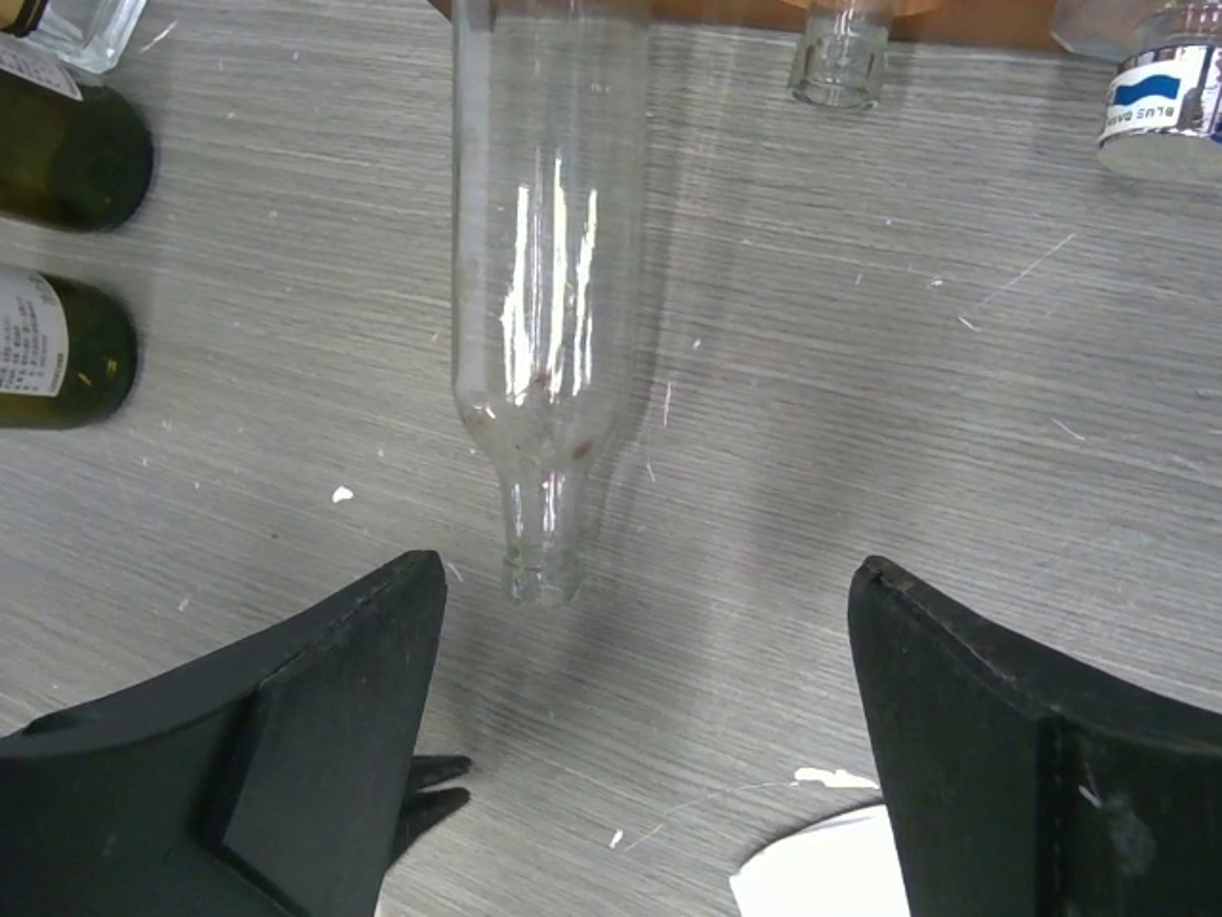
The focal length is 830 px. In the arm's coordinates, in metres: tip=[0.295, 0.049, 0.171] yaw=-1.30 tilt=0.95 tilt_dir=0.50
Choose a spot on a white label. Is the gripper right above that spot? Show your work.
White label: pixel (10, 335)
Spot straight below the gripper: (777, 534)
Gap right in the picture ≈ -0.307 m
Gap up in the picture ≈ 0.079 m
Picture right, in the arm's axes = (cos(yaw), sin(yaw)) = (cos(-1.30), sin(-1.30)) = (0.267, -0.964)
Picture up, in the arm's axes = (-sin(yaw), cos(yaw)) = (0.964, 0.267)
Move = gap right × picture right + gap up × picture up = -0.307 × (0.267, -0.964) + 0.079 × (0.964, 0.267) = (-0.006, 0.317) m
Target = tip + move = (0.295, 0.049) + (-0.006, 0.317) = (0.289, 0.366) m
Length of the move = √((-0.006)² + 0.317²) = 0.317 m
Lined up (within 0.02 m)? 0.317 ≥ 0.02, so no
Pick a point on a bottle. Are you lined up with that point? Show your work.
Bottle: pixel (550, 56)
Spot straight below the gripper: (777, 534)
Gap right in the picture ≈ -0.069 m
Gap up in the picture ≈ 0.163 m
Picture right, in the arm's axes = (cos(yaw), sin(yaw)) = (cos(-1.30), sin(-1.30)) = (0.267, -0.964)
Picture up, in the arm's axes = (-sin(yaw), cos(yaw)) = (0.964, 0.267)
Move = gap right × picture right + gap up × picture up = -0.069 × (0.267, -0.964) + 0.163 × (0.964, 0.267) = (0.139, 0.110) m
Target = tip + move = (0.295, 0.049) + (0.139, 0.110) = (0.434, 0.159) m
Length of the move = √(0.139² + 0.110²) = 0.177 m
Lined up (within 0.02 m)? 0.177 ≥ 0.02, so no
